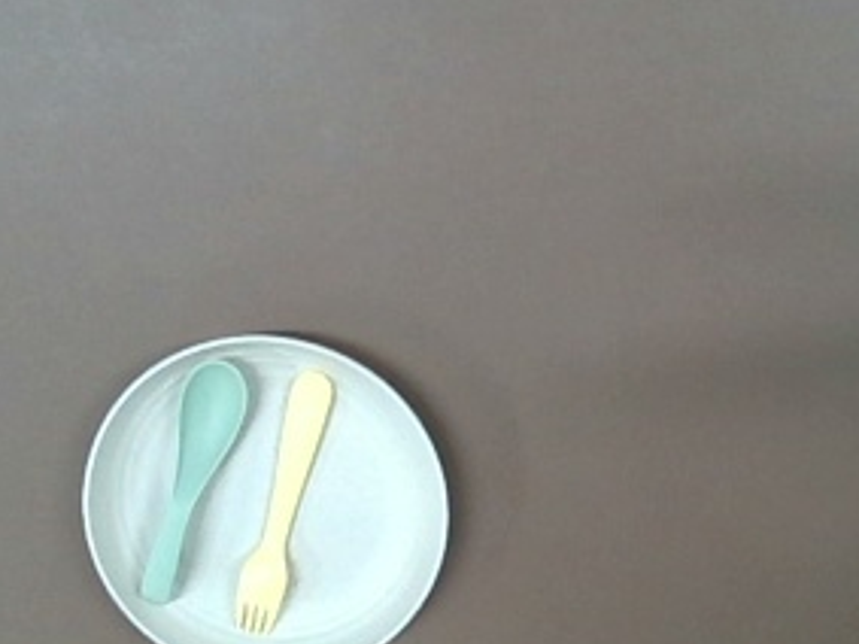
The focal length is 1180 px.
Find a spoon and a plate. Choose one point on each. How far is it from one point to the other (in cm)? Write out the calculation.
Spoon: at (217, 393), depth ≈ 63.7 cm
Plate: at (371, 530), depth ≈ 66.1 cm
Difference in the image plane ≈ 11.3 cm
Depth difference = 66.1 - 63.7 = 2.4 cm
Distance = √(difference in the image plane² + depth difference²) = √(11.3² + 2.4²) = 11.6 cm
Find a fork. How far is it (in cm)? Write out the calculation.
Location: (265, 575)
Opposite edges: (250, 633), (316, 371)
Size in the image = √((316 - 250)² + (633 - 371)²) = 270 px
Real size ≈ 15.7 cm
Depth = focal length × real size / size in the image = 1180 × 15.7 / 270 = 68.6 cm
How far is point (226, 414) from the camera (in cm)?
64.0
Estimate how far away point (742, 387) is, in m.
0.647
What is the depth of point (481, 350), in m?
0.644
